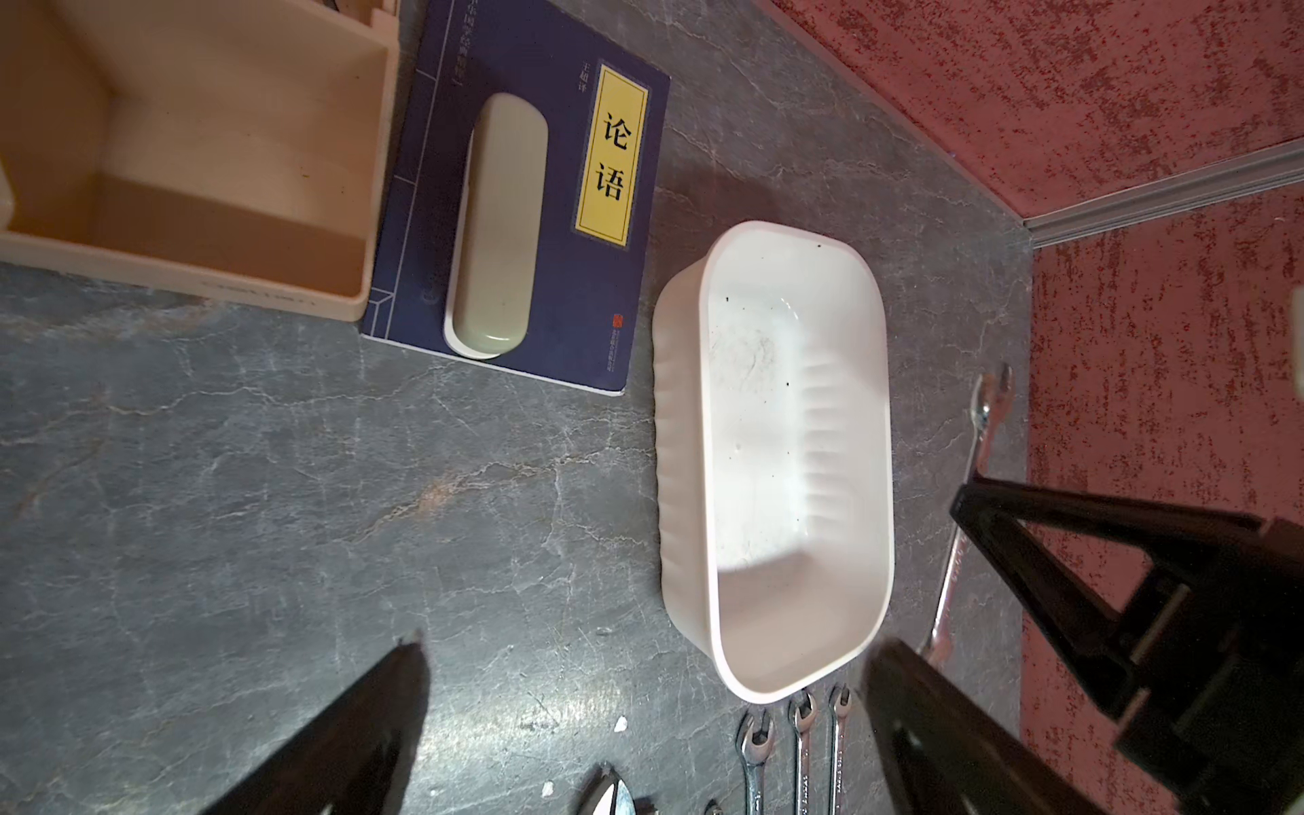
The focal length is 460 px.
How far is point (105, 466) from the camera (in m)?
0.162
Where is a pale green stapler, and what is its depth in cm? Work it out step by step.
Location: (495, 225)
Edge pixels: (457, 222), (539, 233)
Span in pixels = √((539 − 457)² + (233 − 222)²) = 83 px
Real span ≈ 3.3 cm
Depth = focal length × real span ÷ span in pixels = 460 × 3.3 ÷ 83 = 18.3 cm
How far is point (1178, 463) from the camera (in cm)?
53.9
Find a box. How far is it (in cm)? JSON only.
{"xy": [775, 459], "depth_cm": 34.7}
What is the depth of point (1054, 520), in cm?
17.2
